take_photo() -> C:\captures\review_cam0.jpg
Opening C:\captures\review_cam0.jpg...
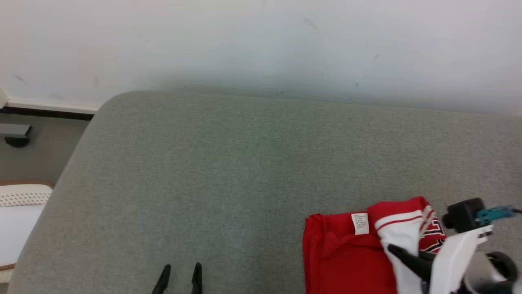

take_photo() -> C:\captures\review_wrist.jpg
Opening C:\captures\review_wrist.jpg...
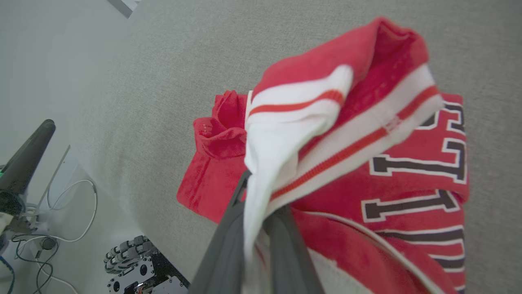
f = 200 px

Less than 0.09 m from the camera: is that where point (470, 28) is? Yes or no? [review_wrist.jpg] no
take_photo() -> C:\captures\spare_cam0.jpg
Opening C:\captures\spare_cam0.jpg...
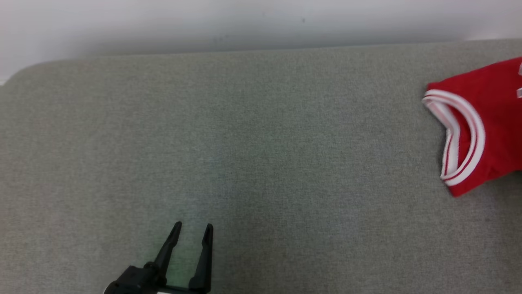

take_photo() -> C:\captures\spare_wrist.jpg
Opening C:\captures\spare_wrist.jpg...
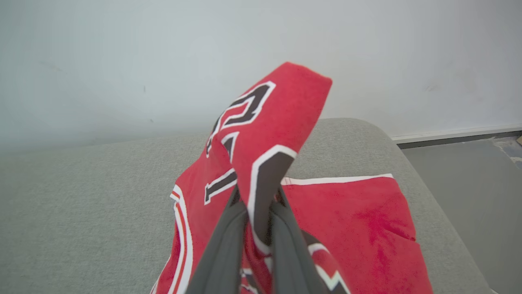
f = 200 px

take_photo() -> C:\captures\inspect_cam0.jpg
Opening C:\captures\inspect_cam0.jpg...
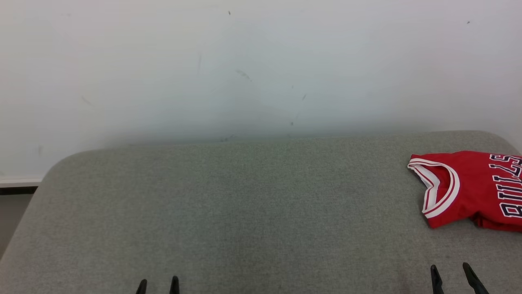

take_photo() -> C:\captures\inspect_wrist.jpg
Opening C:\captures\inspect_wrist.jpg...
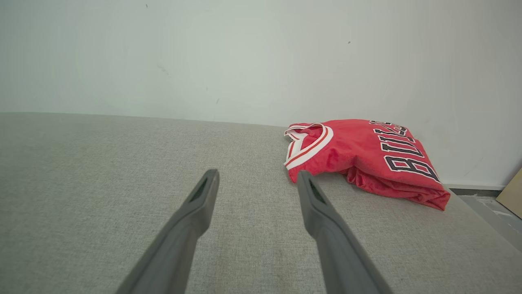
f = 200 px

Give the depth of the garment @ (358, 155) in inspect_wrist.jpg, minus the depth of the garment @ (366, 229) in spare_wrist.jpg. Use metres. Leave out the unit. 0.044
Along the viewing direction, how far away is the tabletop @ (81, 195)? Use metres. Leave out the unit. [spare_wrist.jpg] 0.289
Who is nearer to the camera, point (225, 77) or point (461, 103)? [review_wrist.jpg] point (461, 103)
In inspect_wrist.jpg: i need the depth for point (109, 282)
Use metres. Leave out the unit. 0.154
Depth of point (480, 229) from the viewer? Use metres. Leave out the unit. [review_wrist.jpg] 0.122
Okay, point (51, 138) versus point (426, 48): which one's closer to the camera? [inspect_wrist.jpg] point (51, 138)
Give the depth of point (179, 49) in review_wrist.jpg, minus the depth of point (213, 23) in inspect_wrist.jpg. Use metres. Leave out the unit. -0.237
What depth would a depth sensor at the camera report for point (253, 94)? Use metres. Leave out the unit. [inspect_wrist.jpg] 0.612
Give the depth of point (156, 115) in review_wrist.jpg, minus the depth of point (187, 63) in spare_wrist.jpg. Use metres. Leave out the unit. -0.129
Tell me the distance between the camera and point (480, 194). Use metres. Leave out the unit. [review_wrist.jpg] 0.126
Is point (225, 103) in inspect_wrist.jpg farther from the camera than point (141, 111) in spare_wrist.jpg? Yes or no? yes
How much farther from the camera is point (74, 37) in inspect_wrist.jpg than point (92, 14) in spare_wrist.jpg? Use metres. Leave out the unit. 0.212
